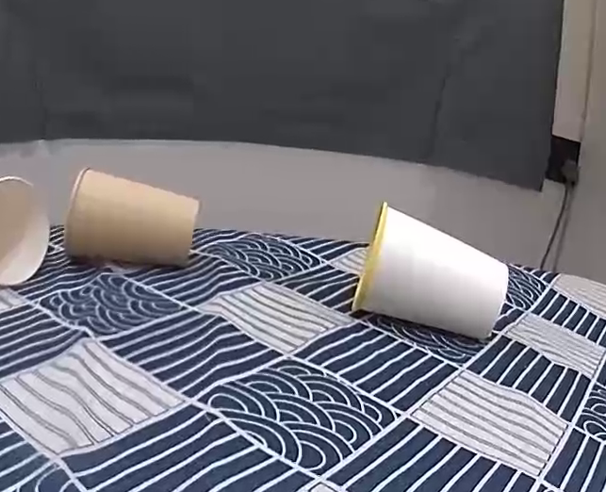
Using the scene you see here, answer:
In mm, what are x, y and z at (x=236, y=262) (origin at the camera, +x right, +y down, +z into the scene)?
(-52, 13, 450)

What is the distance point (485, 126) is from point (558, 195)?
0.21 metres

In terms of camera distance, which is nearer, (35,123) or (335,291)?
(335,291)

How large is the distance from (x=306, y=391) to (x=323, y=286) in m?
0.14

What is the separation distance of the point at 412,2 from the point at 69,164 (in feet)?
2.22

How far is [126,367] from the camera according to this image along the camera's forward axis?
0.28 meters

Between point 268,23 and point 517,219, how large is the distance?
58.0 cm

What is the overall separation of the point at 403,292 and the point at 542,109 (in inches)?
33.50

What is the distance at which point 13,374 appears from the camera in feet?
0.86

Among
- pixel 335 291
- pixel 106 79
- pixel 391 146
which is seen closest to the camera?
pixel 335 291

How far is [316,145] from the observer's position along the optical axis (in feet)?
3.34

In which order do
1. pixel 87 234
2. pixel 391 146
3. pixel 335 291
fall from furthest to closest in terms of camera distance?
1. pixel 391 146
2. pixel 335 291
3. pixel 87 234

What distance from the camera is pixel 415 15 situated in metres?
0.97

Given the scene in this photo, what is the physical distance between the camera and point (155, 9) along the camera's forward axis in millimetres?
921

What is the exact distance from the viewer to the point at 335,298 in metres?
0.41

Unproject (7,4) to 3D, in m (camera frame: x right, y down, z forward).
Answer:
(-0.482, -0.470, 0.890)

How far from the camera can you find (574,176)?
1.08 meters

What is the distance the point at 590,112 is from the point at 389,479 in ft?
3.43

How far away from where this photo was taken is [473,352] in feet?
1.20

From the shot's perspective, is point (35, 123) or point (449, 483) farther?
point (35, 123)

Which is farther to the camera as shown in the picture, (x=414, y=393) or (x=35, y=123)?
(x=35, y=123)

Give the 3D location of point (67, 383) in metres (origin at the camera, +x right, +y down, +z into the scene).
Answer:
(-0.114, 0.065, 0.260)

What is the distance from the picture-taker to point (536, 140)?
1.06 m
